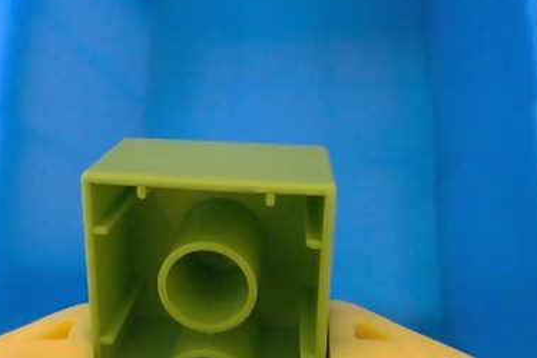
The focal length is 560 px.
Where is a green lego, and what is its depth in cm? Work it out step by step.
Location: (209, 235)
Opposite edges: (90, 305), (327, 305)
Apparent span = 327 − 90 = 237 px
Actual span ≈ 3.0 cm
Depth = focal length × actual span / apparent span = 560 × 3.0 / 237 = 7.1 cm
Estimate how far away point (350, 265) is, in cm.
22.6
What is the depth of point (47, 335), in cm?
8.0
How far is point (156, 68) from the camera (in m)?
0.263
